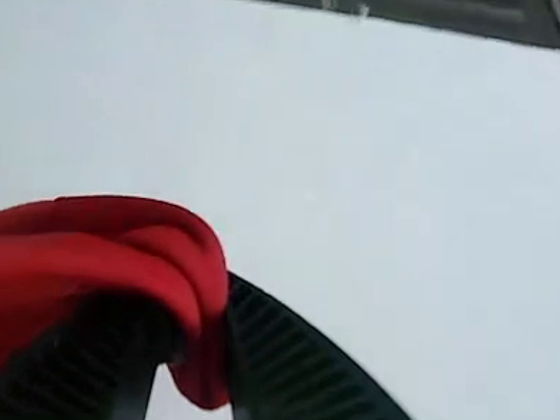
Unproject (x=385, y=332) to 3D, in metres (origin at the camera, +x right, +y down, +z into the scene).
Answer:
(0.062, 0.073, 0.391)

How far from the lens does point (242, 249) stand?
1.258 feet

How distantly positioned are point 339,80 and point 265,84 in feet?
0.187

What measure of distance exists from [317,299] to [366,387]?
11.44 inches

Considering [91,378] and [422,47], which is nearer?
[91,378]

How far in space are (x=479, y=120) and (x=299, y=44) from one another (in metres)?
0.144

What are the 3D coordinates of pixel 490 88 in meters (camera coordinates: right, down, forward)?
(0.159, -0.092, 0.501)

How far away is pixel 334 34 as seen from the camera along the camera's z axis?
476 millimetres

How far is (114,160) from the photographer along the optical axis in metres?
0.380

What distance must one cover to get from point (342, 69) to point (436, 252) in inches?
5.75

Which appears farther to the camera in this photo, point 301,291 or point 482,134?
point 482,134

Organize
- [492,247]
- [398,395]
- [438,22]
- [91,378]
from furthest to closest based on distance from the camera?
[438,22] > [492,247] > [398,395] > [91,378]

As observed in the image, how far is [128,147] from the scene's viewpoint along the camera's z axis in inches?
15.21

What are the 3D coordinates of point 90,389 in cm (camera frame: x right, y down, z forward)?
(-2.8, 2.7, 9.5)

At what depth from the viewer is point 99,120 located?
0.387 meters

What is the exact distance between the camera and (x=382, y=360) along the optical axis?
1.255 feet

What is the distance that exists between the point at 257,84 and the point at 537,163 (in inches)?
8.44

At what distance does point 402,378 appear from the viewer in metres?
0.382

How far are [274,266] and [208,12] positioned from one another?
0.626ft

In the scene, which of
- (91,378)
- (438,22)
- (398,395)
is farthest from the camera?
(438,22)

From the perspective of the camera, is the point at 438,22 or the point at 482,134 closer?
the point at 482,134

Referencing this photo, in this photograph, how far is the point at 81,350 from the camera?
0.341 ft

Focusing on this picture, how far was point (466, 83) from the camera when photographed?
19.54 inches
